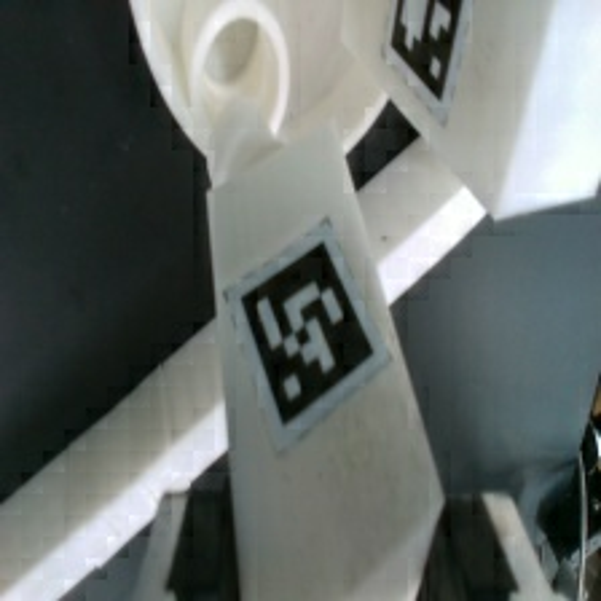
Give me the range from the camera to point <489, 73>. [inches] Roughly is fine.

4

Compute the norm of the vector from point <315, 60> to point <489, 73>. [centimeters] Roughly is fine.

8

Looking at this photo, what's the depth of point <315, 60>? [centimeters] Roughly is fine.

17

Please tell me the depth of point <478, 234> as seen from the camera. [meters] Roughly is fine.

0.27

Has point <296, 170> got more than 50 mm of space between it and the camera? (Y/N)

Y

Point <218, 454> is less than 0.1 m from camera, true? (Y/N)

N

